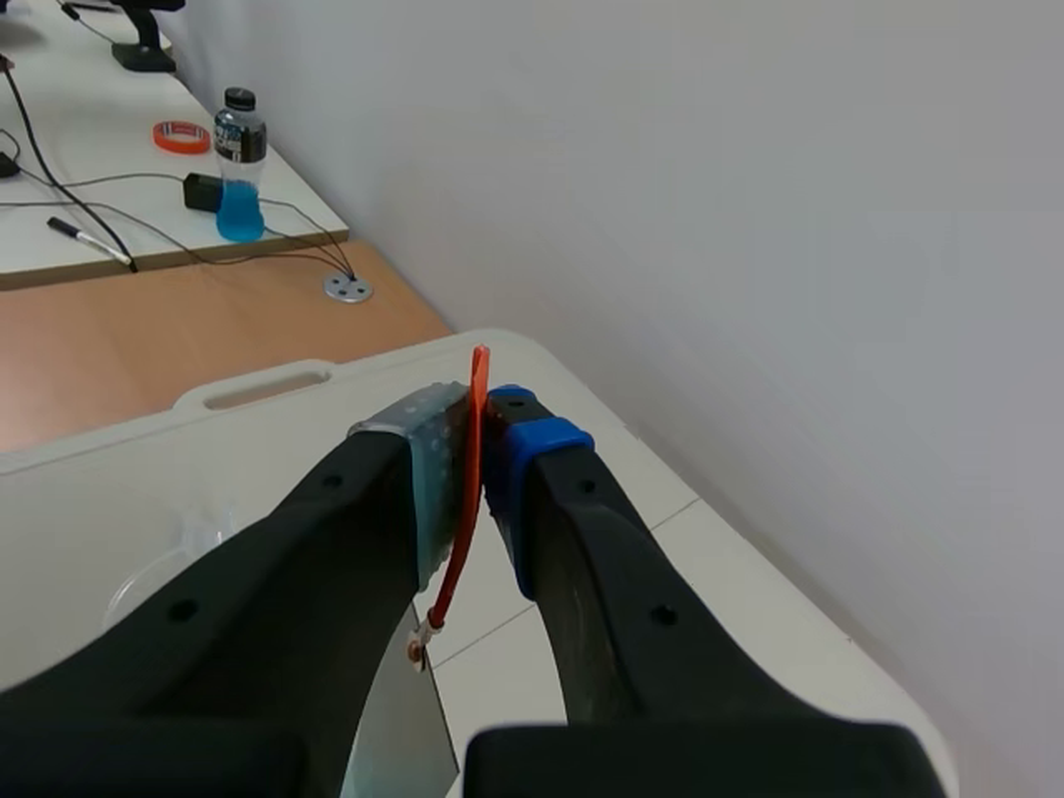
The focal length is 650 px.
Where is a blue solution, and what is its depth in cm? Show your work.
Location: (241, 223)
Opposite edges: (240, 182), (240, 241)
Apparent size = 241 - 182 = 59 px
True size ≈ 8.9 cm
Depth = focal length × true size / apparent size = 650 × 8.9 / 59 = 98.1 cm
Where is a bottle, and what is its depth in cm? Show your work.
Location: (238, 125)
Opposite edges: (241, 88), (241, 241)
Apparent size = 241 - 88 = 153 px
True size ≈ 22.3 cm
Depth = focal length × true size / apparent size = 650 × 22.3 / 153 = 94.7 cm
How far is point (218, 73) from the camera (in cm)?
131.6
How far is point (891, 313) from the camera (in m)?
0.555
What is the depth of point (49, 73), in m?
1.187
